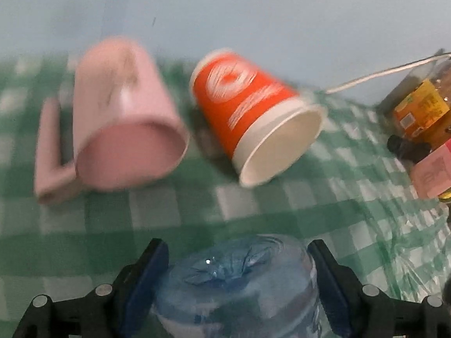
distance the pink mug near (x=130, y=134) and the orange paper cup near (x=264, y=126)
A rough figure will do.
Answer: 4in.
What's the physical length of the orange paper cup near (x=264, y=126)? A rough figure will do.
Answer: 5in.
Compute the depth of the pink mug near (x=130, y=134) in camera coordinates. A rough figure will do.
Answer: 6in.
